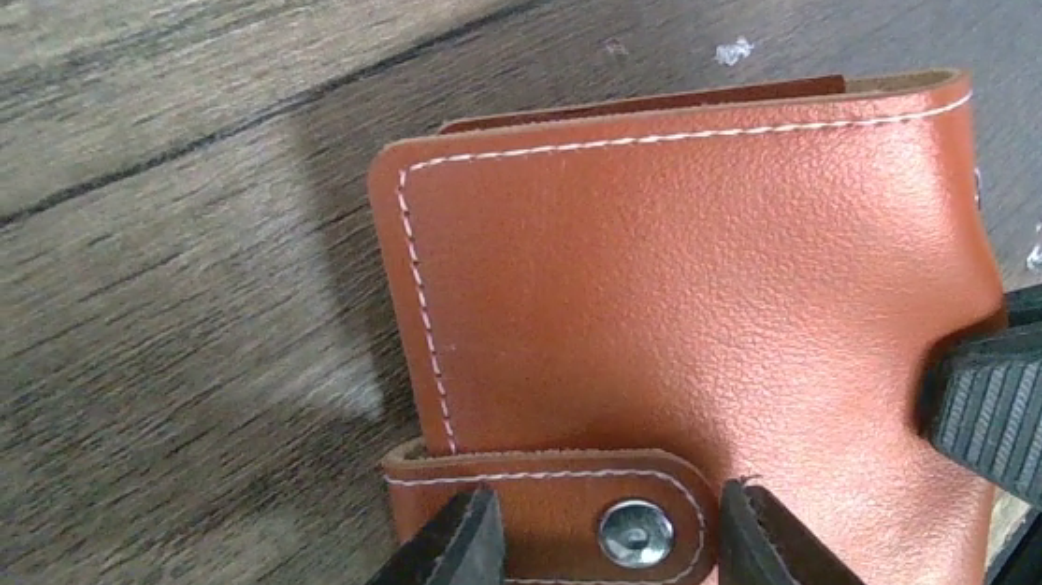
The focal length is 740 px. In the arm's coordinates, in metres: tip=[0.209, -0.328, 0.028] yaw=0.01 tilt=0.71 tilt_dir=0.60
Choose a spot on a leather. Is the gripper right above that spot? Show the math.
Leather: pixel (554, 492)
Going straight down, the gripper lands at: (610, 531)
Gap right in the image: about -0.010 m
Gap up in the image: about 0.008 m
Image right, in the arm's axes = (cos(yaw), sin(yaw)) = (cos(0.01), sin(0.01)) = (1.000, 0.010)
Image up, in the arm's axes = (-sin(yaw), cos(yaw)) = (-0.010, 1.000)
Move = gap right * image right + gap up * image up = -0.010 * (1.000, 0.010) + 0.008 * (-0.010, 1.000) = (-0.010, 0.008) m
Goal = tip + move = (0.209, -0.328) + (-0.010, 0.008) = (0.199, -0.320) m
Distance to move = sqrt((-0.010)^2 + 0.008^2) = 0.013 m
Lined up (within 0.02 m)? 0.013 < 0.02, so yes
